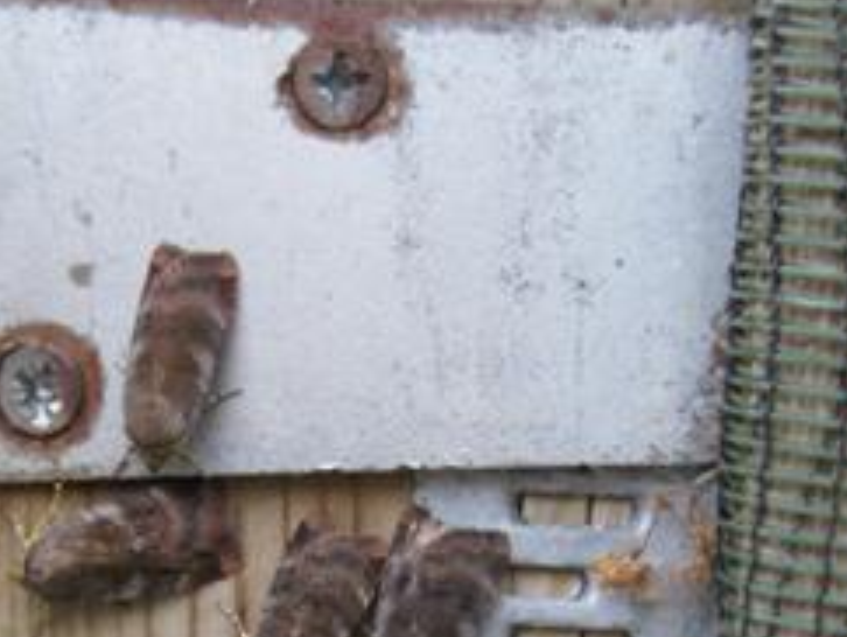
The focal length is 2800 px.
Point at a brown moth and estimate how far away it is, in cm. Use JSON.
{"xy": [176, 348], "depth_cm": 31.4}
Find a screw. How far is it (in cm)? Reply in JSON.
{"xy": [40, 379], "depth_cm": 32.1}
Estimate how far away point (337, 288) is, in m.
0.318
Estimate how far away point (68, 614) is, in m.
0.337
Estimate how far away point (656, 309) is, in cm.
31.9
